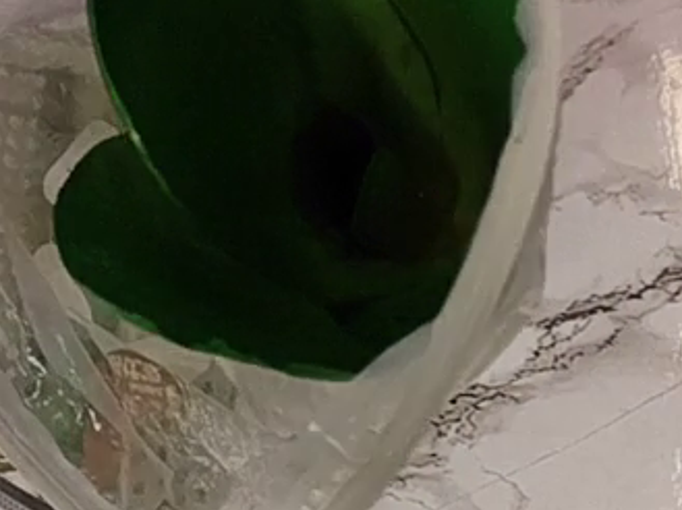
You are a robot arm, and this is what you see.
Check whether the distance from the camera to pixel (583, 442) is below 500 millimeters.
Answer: Yes.
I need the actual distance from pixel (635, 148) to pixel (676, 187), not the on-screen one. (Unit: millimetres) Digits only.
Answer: 24
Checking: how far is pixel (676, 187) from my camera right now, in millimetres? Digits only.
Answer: 266
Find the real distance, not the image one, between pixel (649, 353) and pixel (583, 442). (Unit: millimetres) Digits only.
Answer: 47
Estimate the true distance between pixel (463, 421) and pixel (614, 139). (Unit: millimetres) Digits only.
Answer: 139
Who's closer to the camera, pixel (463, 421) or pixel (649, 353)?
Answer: pixel (649, 353)
